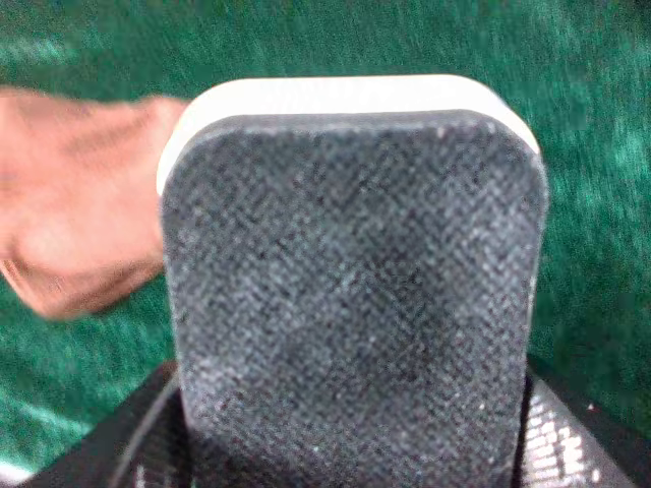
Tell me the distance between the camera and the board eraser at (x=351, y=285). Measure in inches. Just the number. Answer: 3.3
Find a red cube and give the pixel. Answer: no red cube visible
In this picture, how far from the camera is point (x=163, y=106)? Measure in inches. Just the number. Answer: 12.4
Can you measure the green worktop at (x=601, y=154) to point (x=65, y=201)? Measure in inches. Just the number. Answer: 10.4
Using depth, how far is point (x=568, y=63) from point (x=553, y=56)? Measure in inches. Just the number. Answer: 0.3
